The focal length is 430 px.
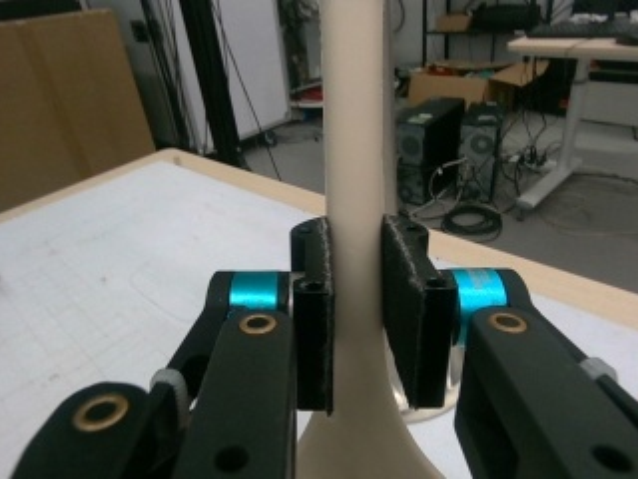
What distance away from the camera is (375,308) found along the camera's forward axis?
105 millimetres

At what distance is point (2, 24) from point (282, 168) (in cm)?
136.2

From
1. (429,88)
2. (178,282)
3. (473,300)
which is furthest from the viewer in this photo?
(429,88)

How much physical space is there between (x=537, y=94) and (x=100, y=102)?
2.438 metres

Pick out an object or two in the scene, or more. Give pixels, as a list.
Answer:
- handle (357, 150)

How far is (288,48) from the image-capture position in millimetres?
2998

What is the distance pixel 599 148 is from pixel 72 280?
242.7 centimetres

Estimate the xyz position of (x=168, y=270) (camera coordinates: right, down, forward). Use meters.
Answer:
(-0.177, 0.036, 0.506)

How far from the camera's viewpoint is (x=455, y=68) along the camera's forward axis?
8.986ft

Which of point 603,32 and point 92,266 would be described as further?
point 603,32

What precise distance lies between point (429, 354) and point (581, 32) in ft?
5.374

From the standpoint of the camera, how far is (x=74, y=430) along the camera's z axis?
49 millimetres

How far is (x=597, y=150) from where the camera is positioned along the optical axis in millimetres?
2163

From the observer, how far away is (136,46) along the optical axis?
7.391 feet

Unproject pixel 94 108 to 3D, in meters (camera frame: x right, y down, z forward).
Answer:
(-1.019, -0.593, 1.938)

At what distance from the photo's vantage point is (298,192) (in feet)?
2.208

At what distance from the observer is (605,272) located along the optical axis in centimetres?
139.9

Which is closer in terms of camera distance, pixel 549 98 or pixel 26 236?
pixel 26 236
